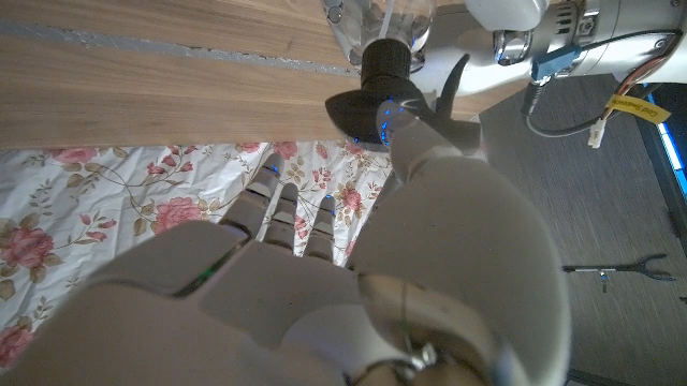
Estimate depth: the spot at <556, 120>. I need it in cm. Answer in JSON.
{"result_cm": 152.2}
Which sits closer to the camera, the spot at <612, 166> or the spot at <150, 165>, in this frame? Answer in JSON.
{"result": "spot at <150, 165>"}
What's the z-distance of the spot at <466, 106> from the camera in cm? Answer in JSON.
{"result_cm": 71.8}
